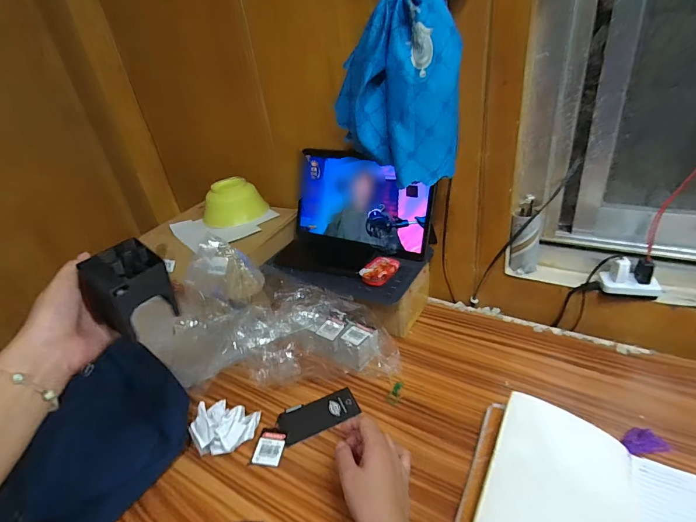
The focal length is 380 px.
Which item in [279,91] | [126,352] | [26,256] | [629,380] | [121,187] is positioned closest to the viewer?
[629,380]

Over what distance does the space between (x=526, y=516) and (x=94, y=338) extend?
0.444 meters

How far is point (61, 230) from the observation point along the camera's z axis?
0.924 meters

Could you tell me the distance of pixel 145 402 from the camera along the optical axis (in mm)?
522

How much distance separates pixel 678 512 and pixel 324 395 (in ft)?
1.346

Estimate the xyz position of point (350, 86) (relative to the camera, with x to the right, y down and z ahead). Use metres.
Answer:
(0.003, -0.239, 0.526)

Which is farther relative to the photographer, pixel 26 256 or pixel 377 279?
pixel 26 256

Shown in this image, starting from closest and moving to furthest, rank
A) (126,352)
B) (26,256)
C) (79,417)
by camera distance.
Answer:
(79,417)
(126,352)
(26,256)

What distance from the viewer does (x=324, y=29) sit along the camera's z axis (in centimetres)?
61.1

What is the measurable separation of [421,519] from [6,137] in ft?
3.522

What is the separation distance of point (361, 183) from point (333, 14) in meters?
0.264

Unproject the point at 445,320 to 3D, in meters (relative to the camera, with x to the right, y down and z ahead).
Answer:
(0.171, 0.105, 0.674)

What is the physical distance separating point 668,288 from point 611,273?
83 millimetres

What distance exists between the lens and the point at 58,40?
884 millimetres

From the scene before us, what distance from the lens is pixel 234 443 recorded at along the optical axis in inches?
19.26

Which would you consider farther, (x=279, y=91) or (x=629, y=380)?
(x=279, y=91)

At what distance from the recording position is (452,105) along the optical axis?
474 millimetres

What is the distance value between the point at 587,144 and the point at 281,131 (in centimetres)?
52.7

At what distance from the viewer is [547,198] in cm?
61.5

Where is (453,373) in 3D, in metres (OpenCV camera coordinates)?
(0.159, 0.170, 0.578)

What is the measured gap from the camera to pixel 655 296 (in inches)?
21.74

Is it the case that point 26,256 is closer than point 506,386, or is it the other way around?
point 506,386

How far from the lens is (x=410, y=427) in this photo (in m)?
0.506
